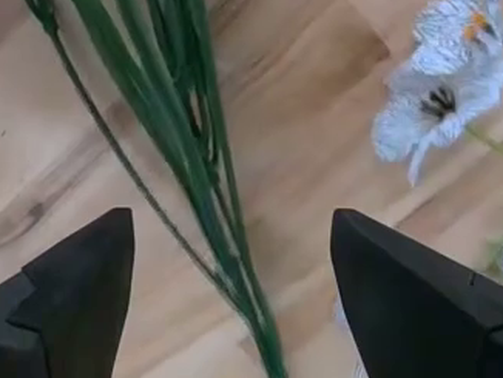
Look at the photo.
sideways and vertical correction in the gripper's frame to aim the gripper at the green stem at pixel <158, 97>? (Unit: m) left by 0.020 / up by 0.021
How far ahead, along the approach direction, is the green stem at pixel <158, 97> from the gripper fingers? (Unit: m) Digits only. 0.039
